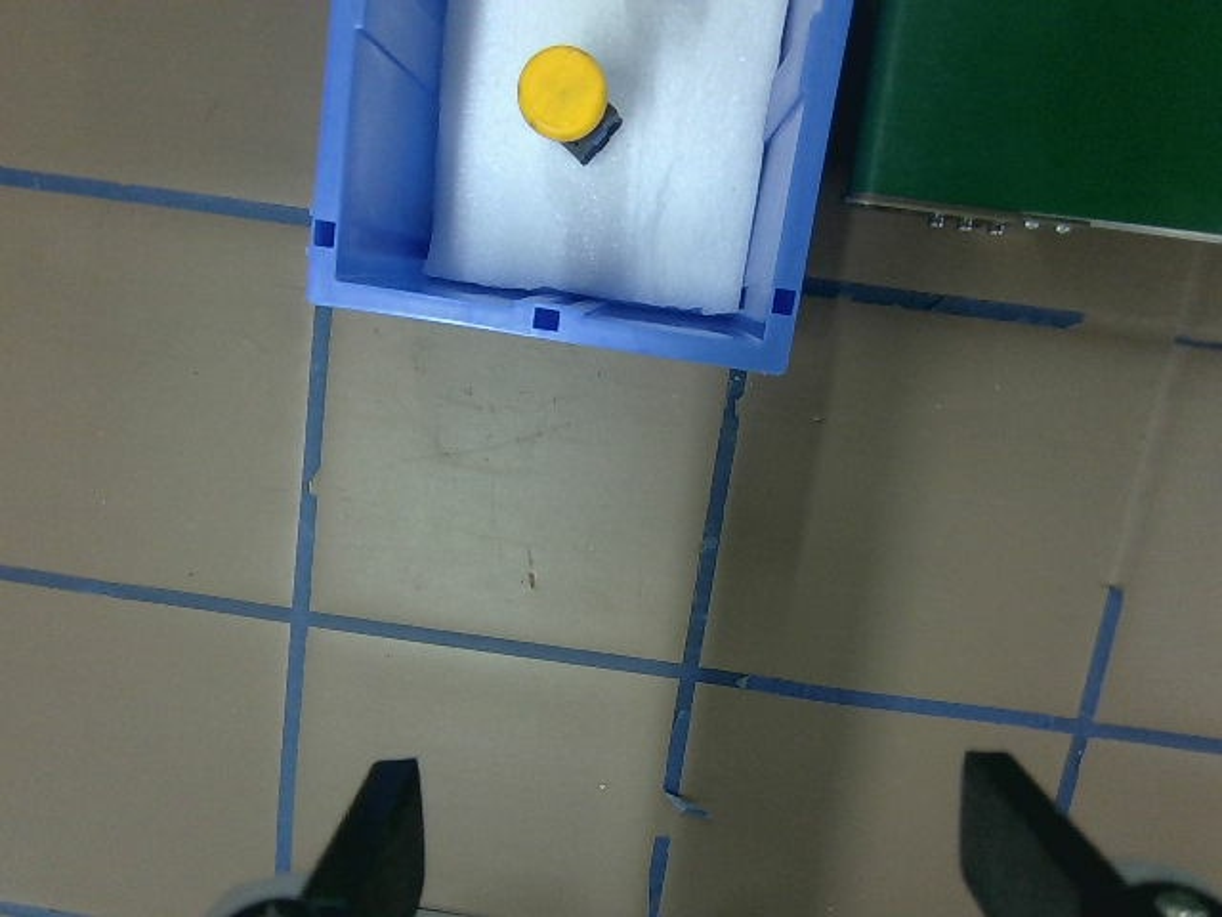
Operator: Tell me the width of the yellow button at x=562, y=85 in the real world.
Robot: 1.5 inches
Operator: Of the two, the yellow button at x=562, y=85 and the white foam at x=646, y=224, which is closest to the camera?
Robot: the yellow button
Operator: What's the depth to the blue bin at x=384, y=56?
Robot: 15.0 inches
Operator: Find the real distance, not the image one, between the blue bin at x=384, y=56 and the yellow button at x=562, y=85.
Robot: 3.1 inches
